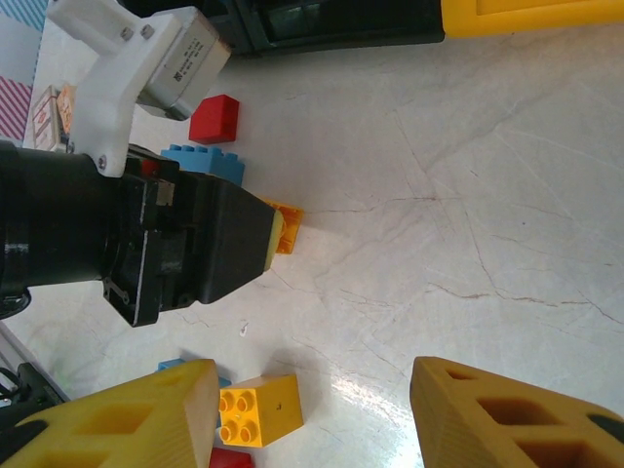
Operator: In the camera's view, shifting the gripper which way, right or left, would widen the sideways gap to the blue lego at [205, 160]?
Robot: Right.
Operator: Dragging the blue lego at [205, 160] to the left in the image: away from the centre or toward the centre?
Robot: Away from the centre.
